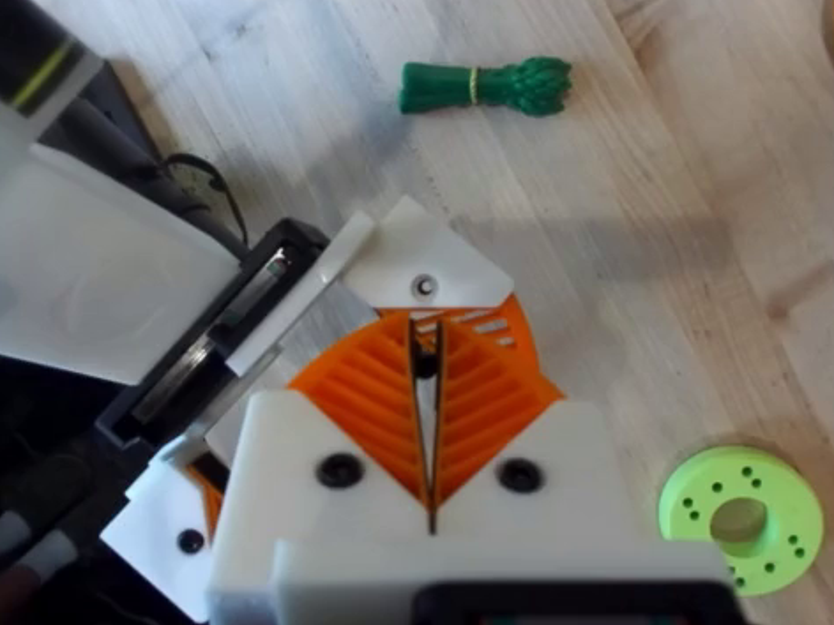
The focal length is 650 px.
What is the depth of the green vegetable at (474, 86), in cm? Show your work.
True size ≈ 9.7 cm
Edge pixels: (401, 86), (571, 86)
Size in pixels = 571 - 401 = 170 px
Depth = focal length · true size / size in pixels = 650 · 9.7 / 170 = 37.1 cm
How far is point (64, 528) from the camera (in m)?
1.24
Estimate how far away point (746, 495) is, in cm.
38.2
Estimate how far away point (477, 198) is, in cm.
39.7
